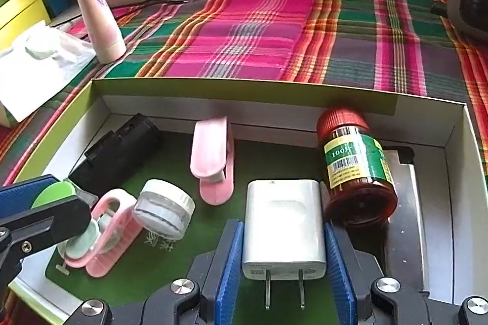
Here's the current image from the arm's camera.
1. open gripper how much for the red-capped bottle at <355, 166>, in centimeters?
Probably around 2.7 cm.
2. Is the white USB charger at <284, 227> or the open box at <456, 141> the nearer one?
It looks like the white USB charger is nearer.
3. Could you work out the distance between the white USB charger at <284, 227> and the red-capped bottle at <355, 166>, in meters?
It comes to 0.037 m.
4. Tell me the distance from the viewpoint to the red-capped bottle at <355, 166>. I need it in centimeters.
Around 12.0 cm.
